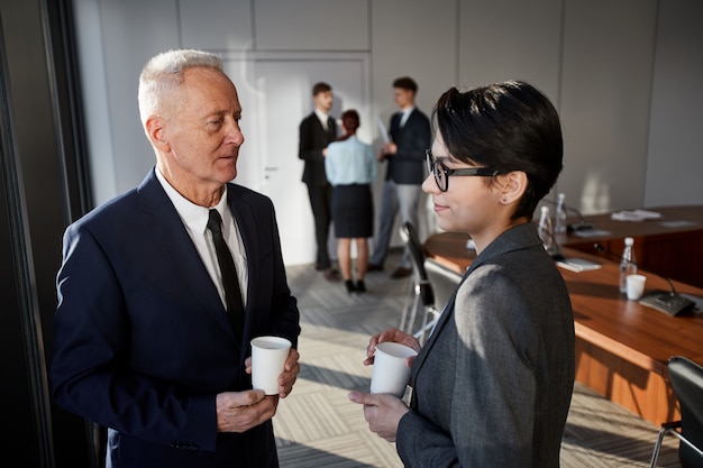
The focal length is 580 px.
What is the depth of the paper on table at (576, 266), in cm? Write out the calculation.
Edge pixels: (557, 264), (601, 265)
True span: about 28.0 cm
Apparent span = sqrt((601 - 557)^2 + (265 - 264)^2) = 44 px
Distance = focal length * true span / apparent span = 580 * 28.0 / 44 = 369.1 cm
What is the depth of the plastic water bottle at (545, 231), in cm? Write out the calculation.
Edge pixels: (545, 205), (545, 250)
True span: about 30.7 cm
Apparent span = 250 - 205 = 45 px
Distance = focal length * true span / apparent span = 580 * 30.7 / 45 = 395.7 cm
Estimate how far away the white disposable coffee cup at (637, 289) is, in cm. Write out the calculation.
Edge pixels: (636, 274), (636, 300)
True span: about 14.0 cm
Apparent span = 300 - 274 = 26 px
Distance = focal length * true span / apparent span = 580 * 14.0 / 26 = 312.3 cm
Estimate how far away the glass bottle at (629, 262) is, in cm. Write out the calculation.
Edge pixels: (628, 236), (625, 294)
True span: about 32.7 cm
Apparent span = sqrt((628 - 625)^2 + (294 - 236)^2) = 58 px
Distance = focal length * true span / apparent span = 580 * 32.7 / 58 = 327.0 cm
